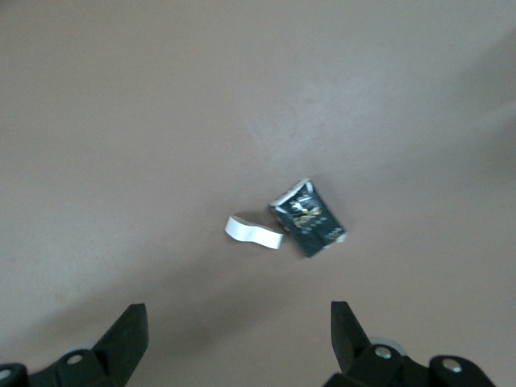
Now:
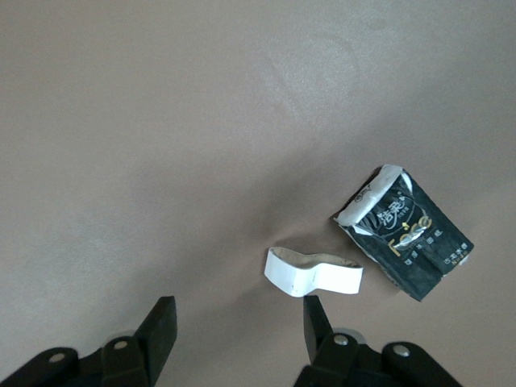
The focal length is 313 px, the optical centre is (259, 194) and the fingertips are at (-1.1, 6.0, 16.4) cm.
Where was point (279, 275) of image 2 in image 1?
[231, 228]
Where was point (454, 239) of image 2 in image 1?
[332, 224]
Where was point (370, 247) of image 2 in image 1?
[285, 221]
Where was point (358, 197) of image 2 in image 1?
[285, 193]
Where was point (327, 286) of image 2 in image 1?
[259, 241]
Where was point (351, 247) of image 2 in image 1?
[278, 223]
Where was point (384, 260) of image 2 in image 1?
[292, 230]
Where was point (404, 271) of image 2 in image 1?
[302, 237]
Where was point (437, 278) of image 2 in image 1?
[321, 246]
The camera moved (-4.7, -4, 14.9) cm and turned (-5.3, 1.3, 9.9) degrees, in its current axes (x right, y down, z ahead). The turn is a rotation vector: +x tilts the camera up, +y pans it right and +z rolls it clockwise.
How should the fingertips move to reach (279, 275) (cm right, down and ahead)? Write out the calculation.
Same point in image 1: (231, 228)
Lens distortion: small
Without the rotation = (231, 228) rotated by (5.3, -1.3, -9.9) degrees = (228, 204)
Parallax in y = 204 - 275 = -71 px
Pixels from centre = 204 - 194 = 10 px
Depth = (focal length × move down - pixels from centre × move ahead) / parallax = (313 × (-4) - 10 × 14.9) / (-71) = (-1252 - 149) / (-71) = -1401 / (-71) = 19.7 cm
Right of the camera = (x - centre x) × depth / focal length = (279 - 259) × 19.7 / 313 = 1.3 cm
Down from the camera = (y - centre y) × depth / focal length = (275 - 194) × 19.7 / 313 = 5.1 cm
From the fingertips = (right, down, depth) - fingertips = (1.3, 5.1, 19.7) - (-1.1, 6.0, 16.4) = (2.4, -0.9, 3.3) cm
Is that point where the fingertips would close? no
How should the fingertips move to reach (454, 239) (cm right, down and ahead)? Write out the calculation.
Same point in image 1: (332, 224)
Lens distortion: small
Without the rotation = (332, 224) rotated by (5.3, -1.3, -9.9) degrees = (326, 183)
Parallax in x = 326 - 454 = -128 px
Pixels from centre = 326 - 259 = 67 px
Depth = (focal length × move right - pixels from centre × move ahead) / parallax = (313 × (-4.7) - 67 × 14.9) / (-128) = (-1471.1 - 998.3) / (-128) = -2469.4 / (-128) = 19.3 cm
Right of the camera = (x - centre x) × depth / focal length = (454 - 259) × 19.3 / 313 = 12.0 cm
Down from the camera = (y - centre y) × depth / focal length = (239 - 194) × 19.3 / 313 = 2.8 cm
From the fingertips = (right, down, depth) - fingertips = (12.0, 2.8, 19.3) - (-1.1, 6.0, 16.4) = (13.1, -3.2, 2.9) cm
Is that point where the fingertips would close? no
